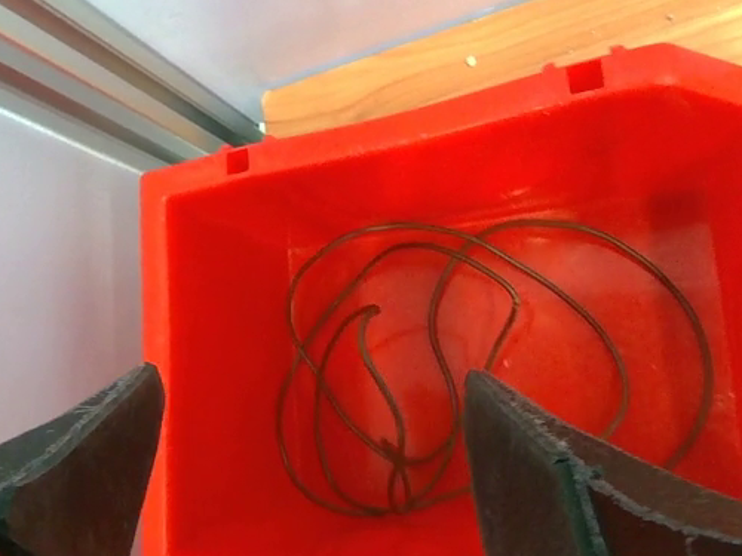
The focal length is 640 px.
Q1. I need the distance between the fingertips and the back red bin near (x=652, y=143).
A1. Around 10.5 centimeters, I'd say.

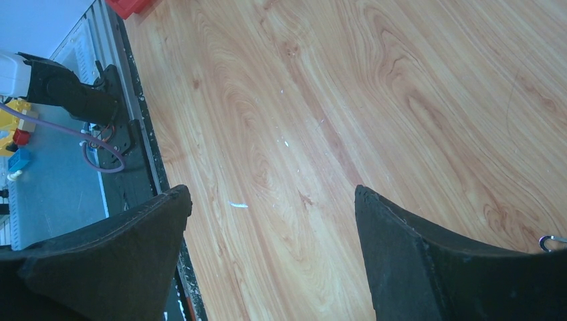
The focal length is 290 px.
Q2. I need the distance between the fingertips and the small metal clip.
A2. Around 24.0 centimeters, I'd say.

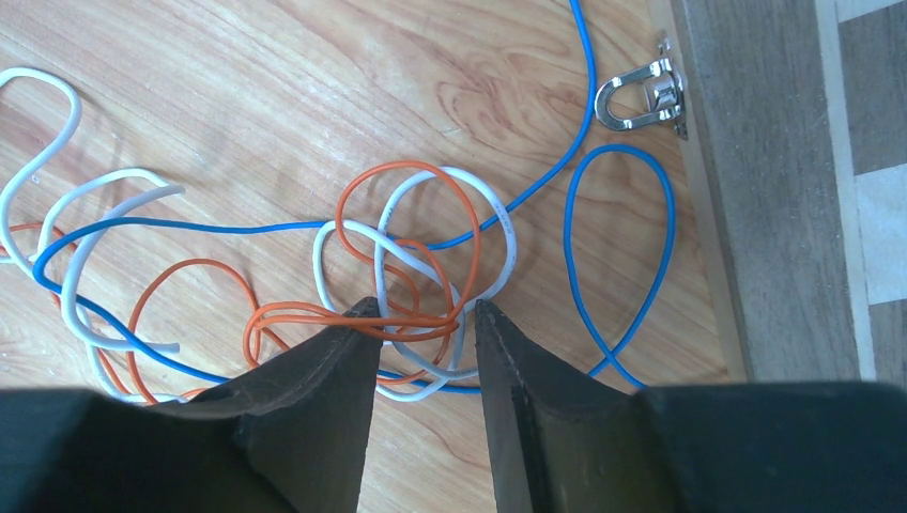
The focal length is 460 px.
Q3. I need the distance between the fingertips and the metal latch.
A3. Around 9.1 centimeters, I'd say.

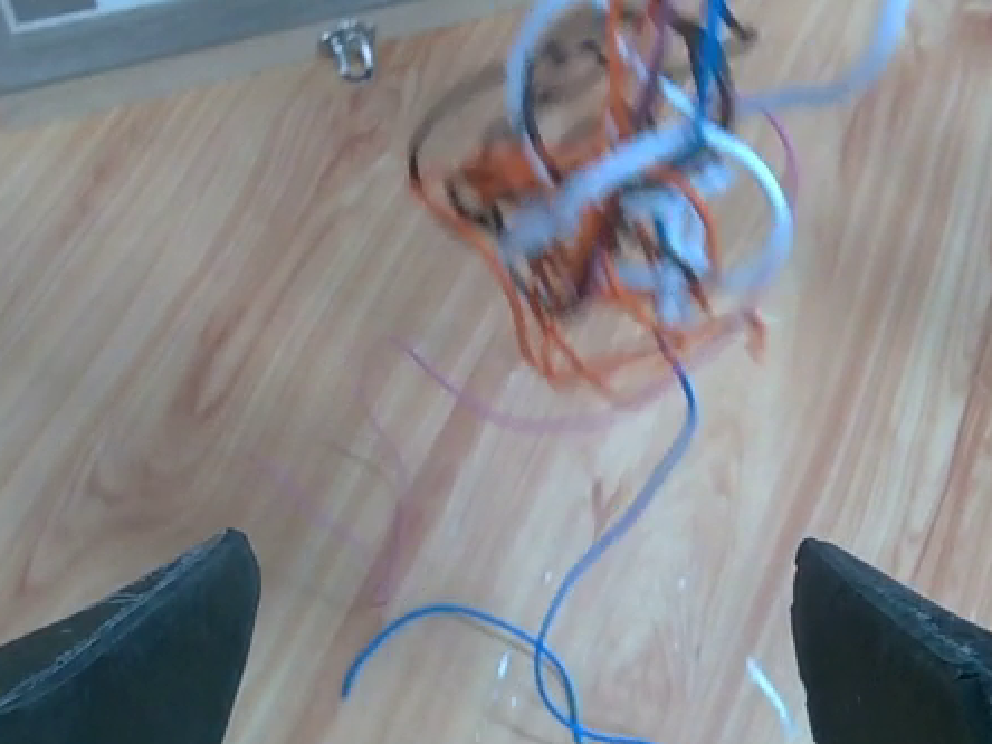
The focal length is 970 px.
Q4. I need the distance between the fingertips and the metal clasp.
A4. Around 33.8 centimeters, I'd say.

